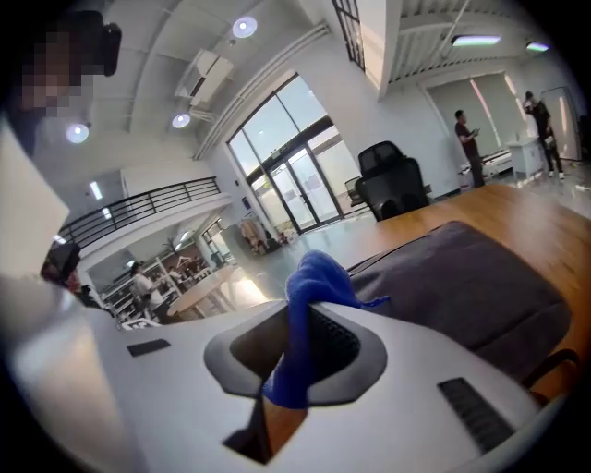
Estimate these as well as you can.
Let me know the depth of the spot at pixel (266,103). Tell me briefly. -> Roughly 3.49 m.
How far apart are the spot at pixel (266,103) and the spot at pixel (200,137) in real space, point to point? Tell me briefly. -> Straight line: 2.97 m.
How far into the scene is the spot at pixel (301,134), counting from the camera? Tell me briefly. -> About 3.52 m from the camera.
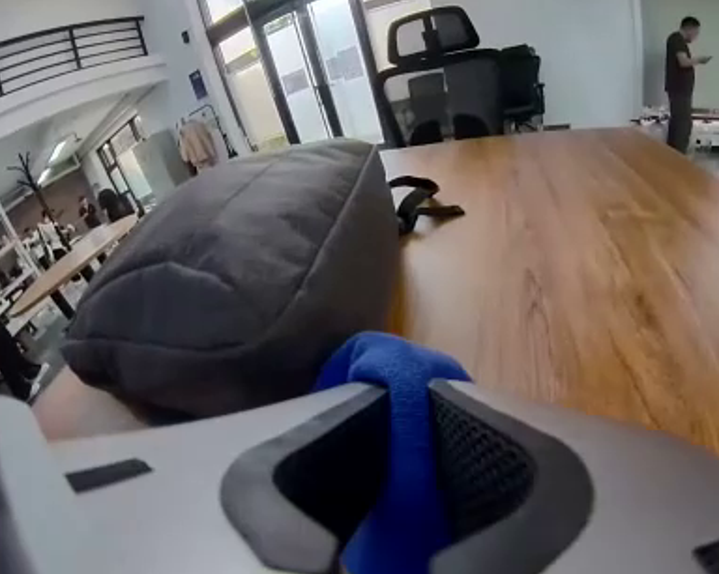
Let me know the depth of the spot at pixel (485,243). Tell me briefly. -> Roughly 0.29 m.
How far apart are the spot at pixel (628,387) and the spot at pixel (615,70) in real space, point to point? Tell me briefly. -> Straight line: 3.86 m.
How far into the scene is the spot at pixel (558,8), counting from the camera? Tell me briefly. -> About 1.61 m from the camera.
